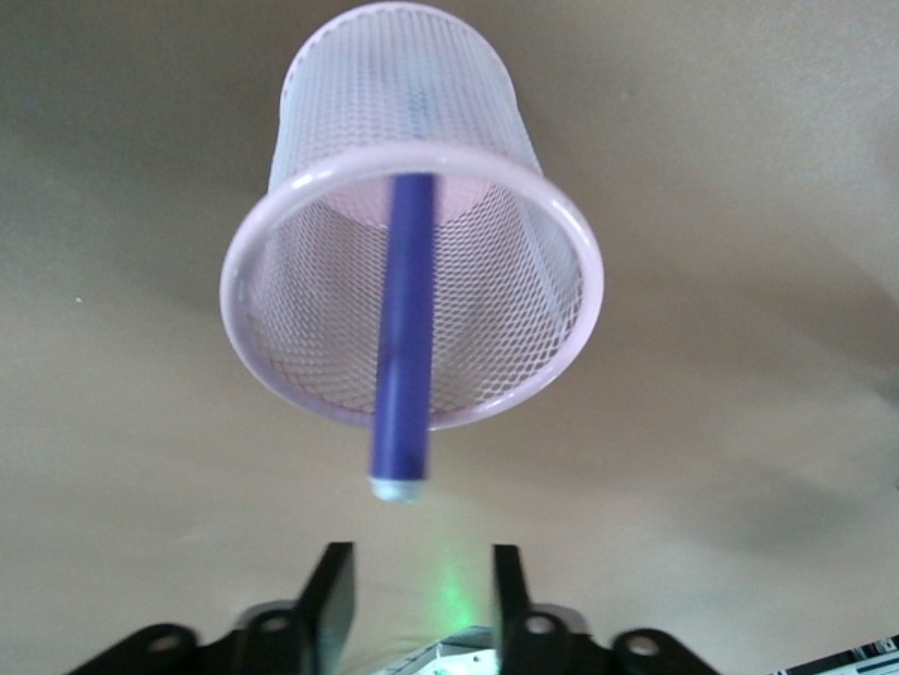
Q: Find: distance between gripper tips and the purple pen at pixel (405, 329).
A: Estimated at 7.3 centimeters.
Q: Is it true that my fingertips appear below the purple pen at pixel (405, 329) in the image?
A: Yes.
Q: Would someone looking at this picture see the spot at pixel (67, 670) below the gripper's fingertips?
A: Yes.
